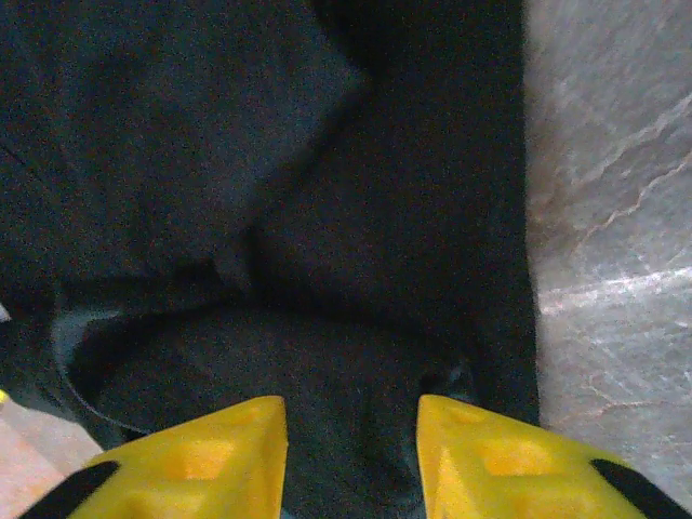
Q1. Tell me if point (248, 269) is farther away than point (579, 25).
A) Yes
B) No
A1. A) Yes

Q2. Tell me if point (241, 201) is farther away than point (431, 69).
A) Yes
B) No
A2. A) Yes

Q3. Tell me if point (492, 114) is farther away than point (522, 335).
A) Yes
B) No
A3. B) No

Q4. Point (444, 130) — depth?
A) 0.141 metres
B) 0.214 metres
C) 0.323 metres
D) 0.093 metres
A4. D) 0.093 metres

Q5. Can you estimate how far point (522, 335) is from point (579, 25)?
A) 0.019 metres
B) 0.073 metres
C) 0.037 metres
A5. B) 0.073 metres

Q6. Judging from the image, how far is point (444, 130) from point (431, 69)?
A6. 0.013 metres

